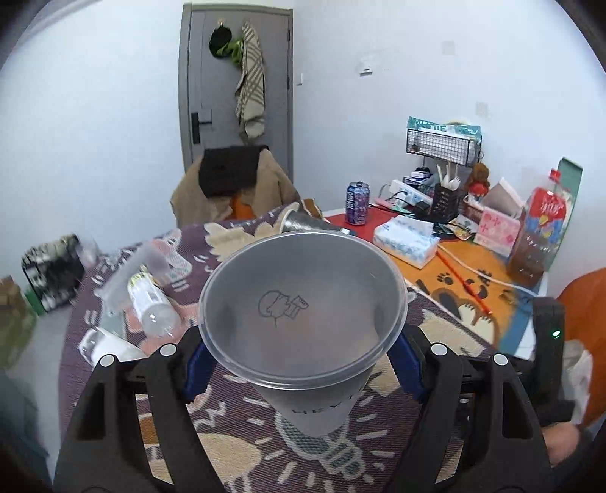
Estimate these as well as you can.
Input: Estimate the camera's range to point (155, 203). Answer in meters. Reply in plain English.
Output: Point (155, 203) appears at a camera distance of 1.49 m.
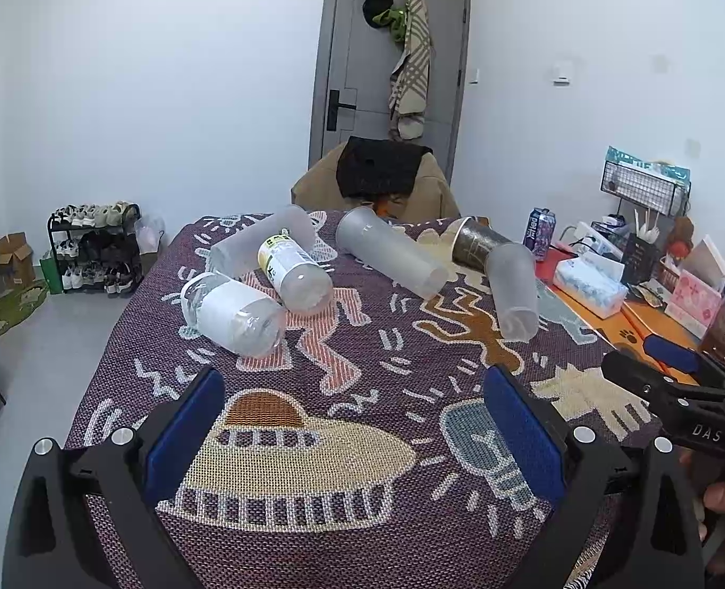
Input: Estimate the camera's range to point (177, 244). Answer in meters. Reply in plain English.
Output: Point (177, 244) appears at a camera distance of 0.48 m.
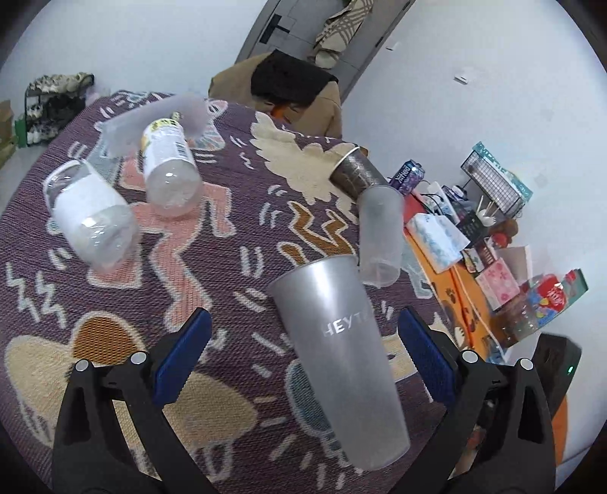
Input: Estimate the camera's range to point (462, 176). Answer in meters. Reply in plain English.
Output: Point (462, 176) appears at a camera distance of 0.84 m.
